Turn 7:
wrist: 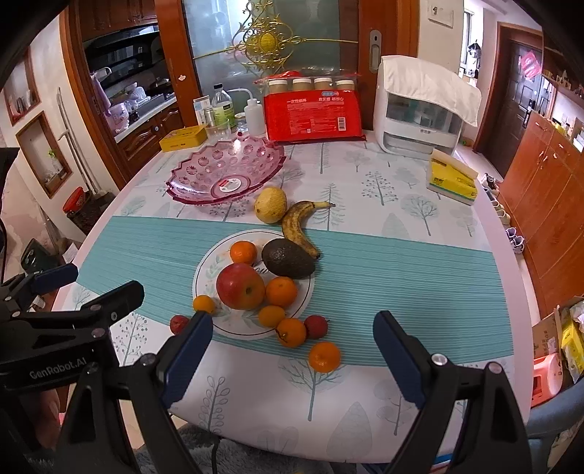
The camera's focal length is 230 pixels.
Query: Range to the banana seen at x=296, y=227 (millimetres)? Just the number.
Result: 379
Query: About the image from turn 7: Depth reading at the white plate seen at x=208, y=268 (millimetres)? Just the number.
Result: 374
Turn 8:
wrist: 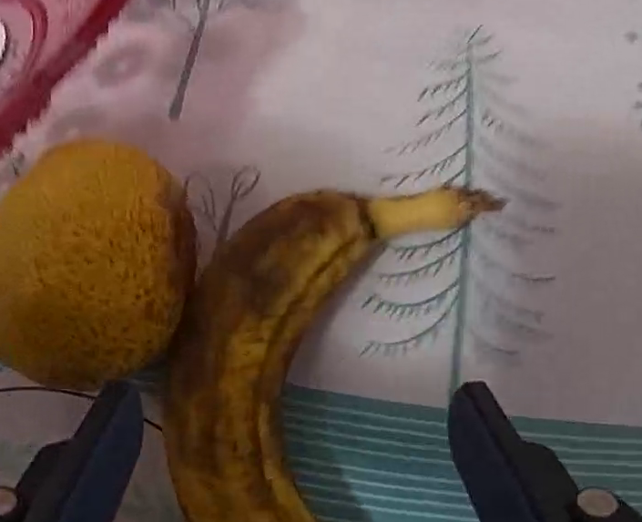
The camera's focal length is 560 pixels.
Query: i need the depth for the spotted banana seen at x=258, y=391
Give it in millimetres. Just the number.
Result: 141
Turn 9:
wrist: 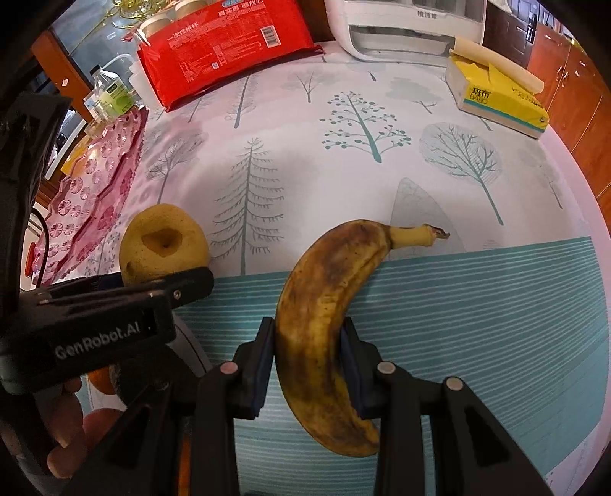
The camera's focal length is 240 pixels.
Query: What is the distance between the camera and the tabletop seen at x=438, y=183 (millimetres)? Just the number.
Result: 161
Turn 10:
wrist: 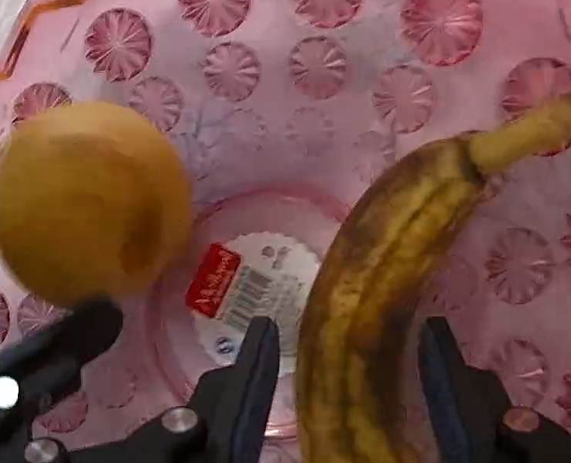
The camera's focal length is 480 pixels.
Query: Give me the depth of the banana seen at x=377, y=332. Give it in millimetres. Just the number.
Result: 126
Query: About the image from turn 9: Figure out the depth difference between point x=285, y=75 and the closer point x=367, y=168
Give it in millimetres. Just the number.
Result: 93
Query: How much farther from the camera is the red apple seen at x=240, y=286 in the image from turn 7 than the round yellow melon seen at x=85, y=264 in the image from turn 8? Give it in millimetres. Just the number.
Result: 170
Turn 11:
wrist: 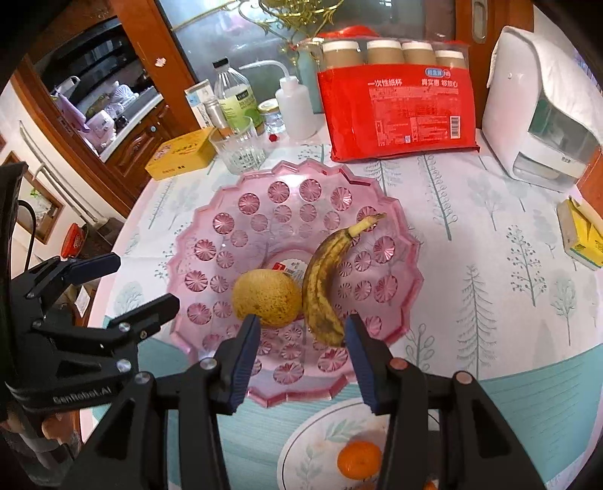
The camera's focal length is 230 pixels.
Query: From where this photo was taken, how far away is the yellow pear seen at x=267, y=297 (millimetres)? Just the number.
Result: 211
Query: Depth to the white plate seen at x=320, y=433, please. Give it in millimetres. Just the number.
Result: 197
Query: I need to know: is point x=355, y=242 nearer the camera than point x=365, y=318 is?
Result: nope
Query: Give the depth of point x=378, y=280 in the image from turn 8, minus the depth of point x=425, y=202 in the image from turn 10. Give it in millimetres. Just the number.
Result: 52
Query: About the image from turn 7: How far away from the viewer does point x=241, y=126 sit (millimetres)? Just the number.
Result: 697
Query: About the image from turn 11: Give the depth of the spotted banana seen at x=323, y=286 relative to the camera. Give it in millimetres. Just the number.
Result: 235
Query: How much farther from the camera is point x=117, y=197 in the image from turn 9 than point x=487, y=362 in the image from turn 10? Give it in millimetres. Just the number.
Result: 37
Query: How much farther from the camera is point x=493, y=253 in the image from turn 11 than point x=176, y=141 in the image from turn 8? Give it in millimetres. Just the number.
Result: 40
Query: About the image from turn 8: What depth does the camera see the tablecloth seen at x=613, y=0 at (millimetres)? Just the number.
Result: 208
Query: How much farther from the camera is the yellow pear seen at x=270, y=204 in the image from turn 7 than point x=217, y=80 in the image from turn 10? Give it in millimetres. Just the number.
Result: 196
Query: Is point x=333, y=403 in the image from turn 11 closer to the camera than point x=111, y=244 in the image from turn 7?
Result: yep
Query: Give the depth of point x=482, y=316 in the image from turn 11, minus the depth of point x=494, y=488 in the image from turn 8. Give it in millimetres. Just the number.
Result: 119
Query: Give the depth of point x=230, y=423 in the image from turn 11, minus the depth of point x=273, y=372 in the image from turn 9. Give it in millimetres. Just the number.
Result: 81
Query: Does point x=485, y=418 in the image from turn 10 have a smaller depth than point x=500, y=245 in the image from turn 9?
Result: yep
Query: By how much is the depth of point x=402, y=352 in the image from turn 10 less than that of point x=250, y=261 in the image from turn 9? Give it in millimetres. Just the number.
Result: 35
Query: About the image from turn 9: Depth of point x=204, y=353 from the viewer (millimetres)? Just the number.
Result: 147
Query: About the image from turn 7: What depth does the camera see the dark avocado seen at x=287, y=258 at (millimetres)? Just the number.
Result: 328
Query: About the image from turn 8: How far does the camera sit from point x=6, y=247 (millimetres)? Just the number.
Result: 117
